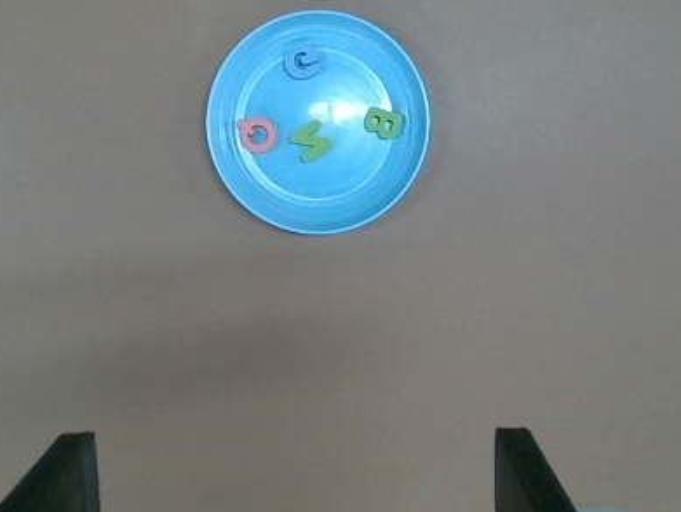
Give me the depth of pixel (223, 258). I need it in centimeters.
62.8
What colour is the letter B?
The letter B is green.
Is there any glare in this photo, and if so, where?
Yes, a bright reflection on the plate.
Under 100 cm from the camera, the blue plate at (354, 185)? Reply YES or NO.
YES
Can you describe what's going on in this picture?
A round blue plate holding four colourful letter shapes sits on a plain greyish-brown surface. Two dark gripper fingers reach in from the bottom of the view, and a sliver of something pale blue shows at the bottom right edge.
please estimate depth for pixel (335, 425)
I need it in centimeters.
64.7
